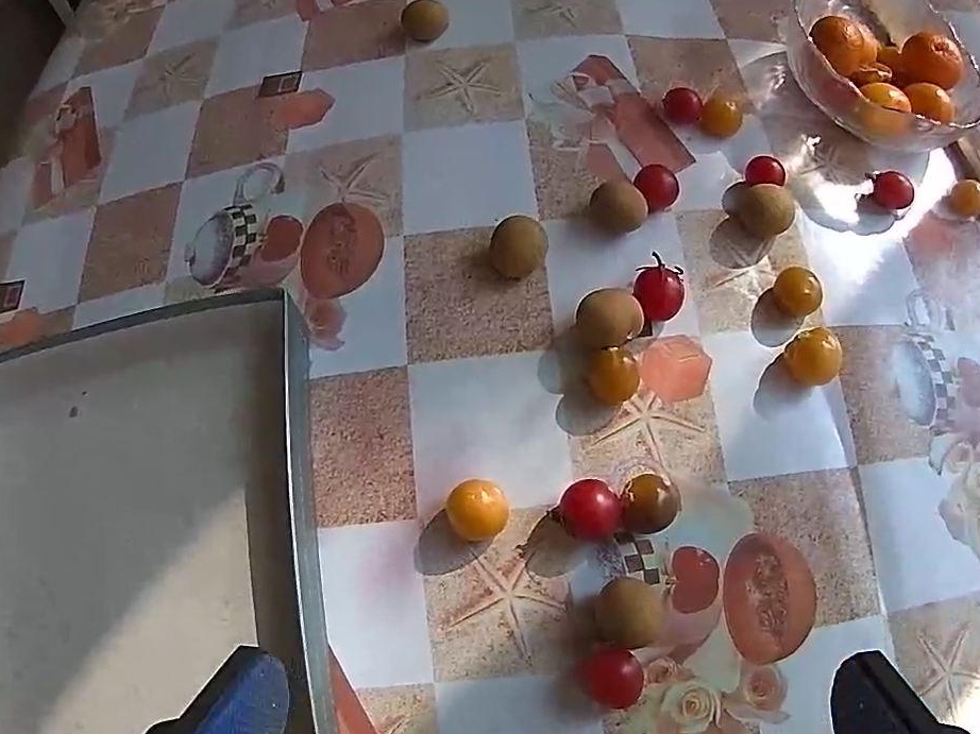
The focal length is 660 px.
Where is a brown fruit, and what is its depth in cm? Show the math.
Location: (629, 609)
Edges: (629, 578), (629, 648)
Size in pixels = 648 - 578 = 70 px
Physical size ≈ 2.6 cm
Distance = focal length * physical size / size in pixels = 660 * 2.6 / 70 = 24.5 cm
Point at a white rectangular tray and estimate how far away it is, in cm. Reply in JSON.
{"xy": [127, 474], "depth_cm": 25.4}
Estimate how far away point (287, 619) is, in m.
0.245
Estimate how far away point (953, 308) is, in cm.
28.9
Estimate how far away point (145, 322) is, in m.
0.243
